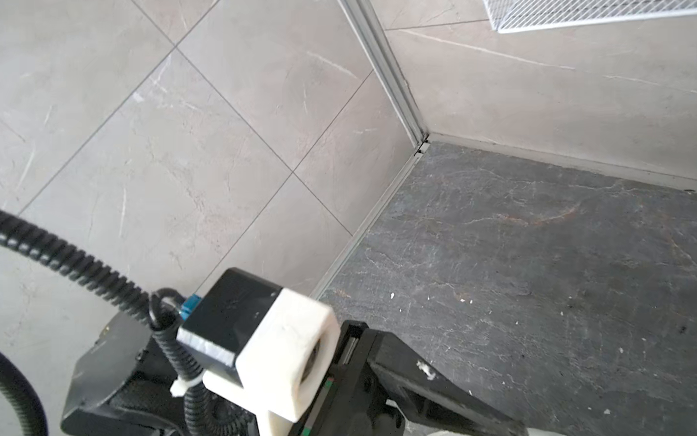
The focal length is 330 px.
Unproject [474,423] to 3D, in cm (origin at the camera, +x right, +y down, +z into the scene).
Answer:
(5.8, 8.8, 14.0)

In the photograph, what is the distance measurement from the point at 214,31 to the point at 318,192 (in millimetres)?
302

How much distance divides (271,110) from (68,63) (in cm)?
25.9

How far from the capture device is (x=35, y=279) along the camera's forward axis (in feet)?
1.585

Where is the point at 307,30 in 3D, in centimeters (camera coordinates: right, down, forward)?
(-6.7, -29.9, 59.9)

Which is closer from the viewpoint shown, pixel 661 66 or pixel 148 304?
pixel 148 304

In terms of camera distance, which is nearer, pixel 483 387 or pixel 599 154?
pixel 483 387

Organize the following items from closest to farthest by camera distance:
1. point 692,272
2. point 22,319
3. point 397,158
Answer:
point 692,272 → point 22,319 → point 397,158

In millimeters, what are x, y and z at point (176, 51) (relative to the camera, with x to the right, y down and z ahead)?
(-239, -216, 508)

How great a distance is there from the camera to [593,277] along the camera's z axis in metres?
0.408

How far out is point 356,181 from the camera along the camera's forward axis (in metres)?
0.750

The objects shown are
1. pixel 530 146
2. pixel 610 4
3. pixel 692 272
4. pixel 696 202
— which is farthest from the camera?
pixel 530 146

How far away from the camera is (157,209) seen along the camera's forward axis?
0.544 metres

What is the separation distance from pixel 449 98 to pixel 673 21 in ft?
1.163

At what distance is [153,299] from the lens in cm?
12.2

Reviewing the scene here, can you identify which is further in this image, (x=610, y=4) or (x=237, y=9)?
(x=237, y=9)

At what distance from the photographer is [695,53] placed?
0.324 m

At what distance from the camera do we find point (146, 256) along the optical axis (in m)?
0.551

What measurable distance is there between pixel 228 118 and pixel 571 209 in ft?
1.829

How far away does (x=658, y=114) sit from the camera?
39.1cm

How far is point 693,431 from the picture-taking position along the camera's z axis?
28.4 centimetres

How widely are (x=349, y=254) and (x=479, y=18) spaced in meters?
0.447

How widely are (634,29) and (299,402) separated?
18.89 inches
